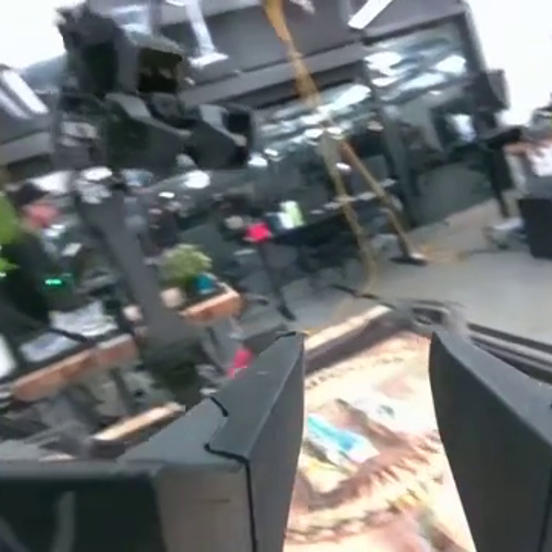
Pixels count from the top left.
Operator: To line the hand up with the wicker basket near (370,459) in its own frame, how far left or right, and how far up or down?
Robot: Right: 2.9 cm; down: 29.4 cm.
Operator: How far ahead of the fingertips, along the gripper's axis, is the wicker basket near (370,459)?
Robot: 30.5 cm.
